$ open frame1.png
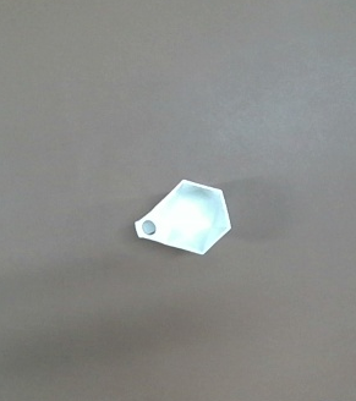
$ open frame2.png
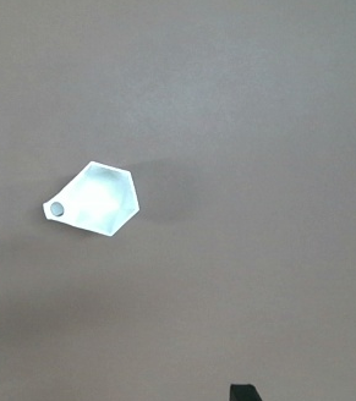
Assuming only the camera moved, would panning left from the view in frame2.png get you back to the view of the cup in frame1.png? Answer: yes
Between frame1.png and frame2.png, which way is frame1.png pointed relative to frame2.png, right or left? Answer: left
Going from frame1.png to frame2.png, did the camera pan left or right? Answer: right
